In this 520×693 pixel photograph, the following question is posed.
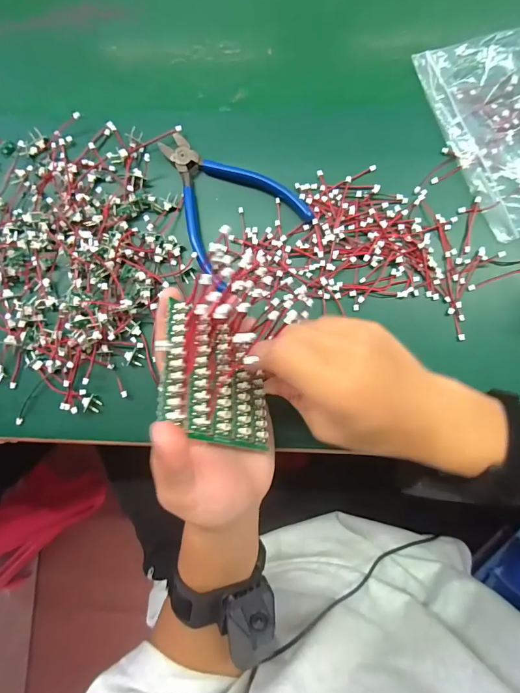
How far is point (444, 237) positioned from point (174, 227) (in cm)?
23.2

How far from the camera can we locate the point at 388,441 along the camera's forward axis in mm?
205

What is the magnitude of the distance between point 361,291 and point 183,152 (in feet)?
0.642

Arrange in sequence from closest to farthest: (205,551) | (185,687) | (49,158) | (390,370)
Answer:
(390,370)
(205,551)
(185,687)
(49,158)

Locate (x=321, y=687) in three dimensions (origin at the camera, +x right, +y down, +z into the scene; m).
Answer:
(0.046, 0.251, 0.265)

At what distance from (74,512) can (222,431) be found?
0.885 m

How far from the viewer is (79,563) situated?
41.86 inches

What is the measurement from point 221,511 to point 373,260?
0.223 meters

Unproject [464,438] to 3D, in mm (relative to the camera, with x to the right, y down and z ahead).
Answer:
(122, 54, 212)

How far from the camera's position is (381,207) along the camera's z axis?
0.304 meters

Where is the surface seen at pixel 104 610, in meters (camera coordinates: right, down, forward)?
(-0.452, 0.772, 1.082)

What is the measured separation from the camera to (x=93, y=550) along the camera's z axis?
3.526ft

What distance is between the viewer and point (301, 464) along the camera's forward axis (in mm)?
573

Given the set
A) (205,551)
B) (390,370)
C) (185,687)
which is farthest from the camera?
(185,687)

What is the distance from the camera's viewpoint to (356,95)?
0.954m

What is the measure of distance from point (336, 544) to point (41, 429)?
1.036 ft

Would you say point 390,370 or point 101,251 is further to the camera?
point 101,251

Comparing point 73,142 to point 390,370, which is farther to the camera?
point 73,142

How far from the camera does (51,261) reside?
1.088ft

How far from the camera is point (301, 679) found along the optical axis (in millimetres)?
263

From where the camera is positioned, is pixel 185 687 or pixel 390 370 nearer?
pixel 390 370

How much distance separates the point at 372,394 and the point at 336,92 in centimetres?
103.8

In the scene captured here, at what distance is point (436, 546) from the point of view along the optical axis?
397 millimetres
